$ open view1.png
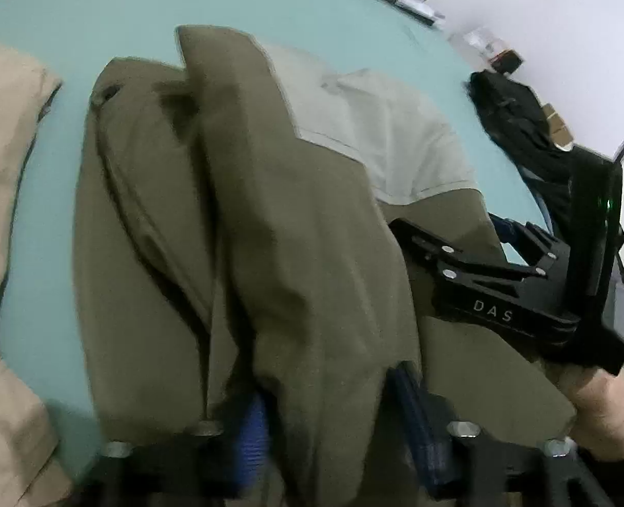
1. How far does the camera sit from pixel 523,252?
18.7 cm
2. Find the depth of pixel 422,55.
68.3 cm
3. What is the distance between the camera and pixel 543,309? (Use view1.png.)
11.5 cm
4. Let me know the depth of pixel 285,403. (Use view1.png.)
9.1 cm
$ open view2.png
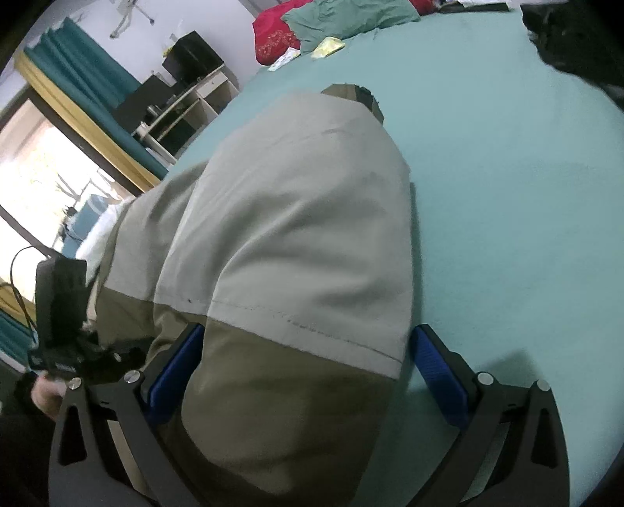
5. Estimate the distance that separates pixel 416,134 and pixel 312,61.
70.4 cm
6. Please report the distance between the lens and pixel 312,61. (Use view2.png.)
61.3 cm
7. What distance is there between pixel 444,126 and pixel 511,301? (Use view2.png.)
16.4 cm
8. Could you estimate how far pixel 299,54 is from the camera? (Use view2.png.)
90.8 cm
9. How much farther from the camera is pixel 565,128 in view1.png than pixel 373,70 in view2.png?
113.9 cm
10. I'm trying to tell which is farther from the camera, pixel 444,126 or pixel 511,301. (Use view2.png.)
pixel 444,126
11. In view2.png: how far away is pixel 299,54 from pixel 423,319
134.5 cm
